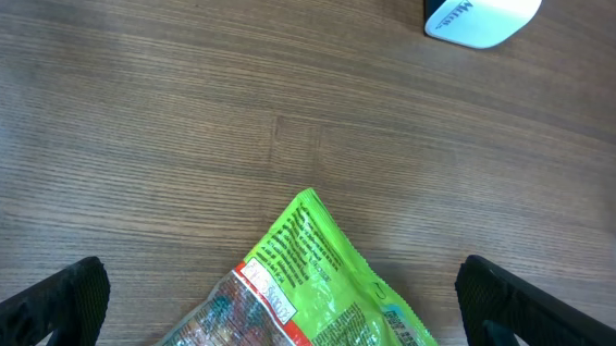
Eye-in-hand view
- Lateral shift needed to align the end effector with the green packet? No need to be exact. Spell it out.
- One centimetre to the right.
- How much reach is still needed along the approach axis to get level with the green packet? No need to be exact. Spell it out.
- Nine centimetres.
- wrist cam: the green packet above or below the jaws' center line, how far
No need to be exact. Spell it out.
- Eleven centimetres down.
